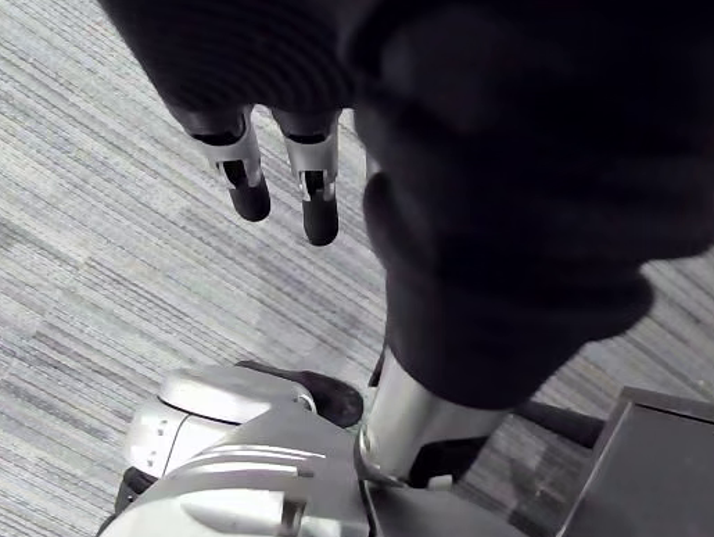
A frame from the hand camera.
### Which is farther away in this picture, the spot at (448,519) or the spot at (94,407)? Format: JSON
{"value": "spot at (94,407)"}

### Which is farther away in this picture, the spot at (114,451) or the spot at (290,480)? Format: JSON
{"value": "spot at (114,451)"}

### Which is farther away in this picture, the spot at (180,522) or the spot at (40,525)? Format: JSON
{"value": "spot at (40,525)"}

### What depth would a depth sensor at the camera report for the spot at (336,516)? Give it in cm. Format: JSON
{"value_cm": 9.0}

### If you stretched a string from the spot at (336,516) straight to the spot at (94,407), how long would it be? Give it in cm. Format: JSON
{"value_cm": 56.4}

